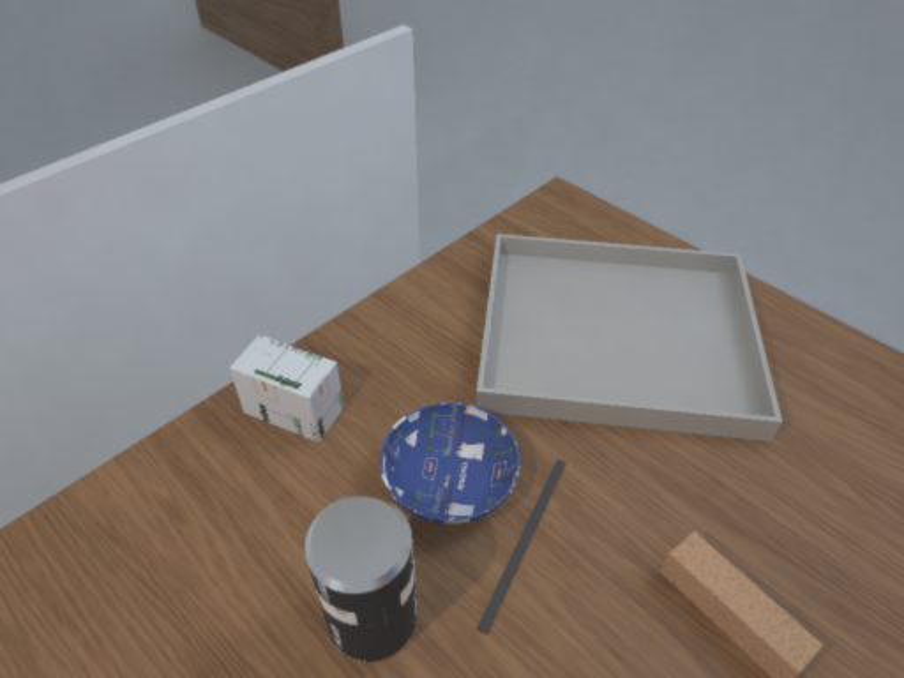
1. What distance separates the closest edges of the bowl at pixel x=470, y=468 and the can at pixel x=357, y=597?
42 mm
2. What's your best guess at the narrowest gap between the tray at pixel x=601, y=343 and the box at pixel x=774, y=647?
117 mm
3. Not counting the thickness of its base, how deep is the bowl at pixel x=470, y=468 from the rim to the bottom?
29 mm
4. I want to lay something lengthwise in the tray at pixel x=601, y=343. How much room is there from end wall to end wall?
258 mm
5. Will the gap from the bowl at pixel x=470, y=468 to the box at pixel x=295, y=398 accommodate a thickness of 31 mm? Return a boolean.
true
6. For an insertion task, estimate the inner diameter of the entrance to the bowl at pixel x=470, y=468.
111 mm
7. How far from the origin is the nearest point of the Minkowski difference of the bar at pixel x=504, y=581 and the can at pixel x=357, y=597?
44 mm
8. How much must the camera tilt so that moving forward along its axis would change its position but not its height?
46 degrees
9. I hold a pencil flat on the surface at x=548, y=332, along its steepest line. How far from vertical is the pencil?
90 degrees
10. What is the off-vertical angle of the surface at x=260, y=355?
90 degrees
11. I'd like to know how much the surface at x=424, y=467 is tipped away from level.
1 degree
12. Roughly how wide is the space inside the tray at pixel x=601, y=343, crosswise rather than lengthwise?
220 mm
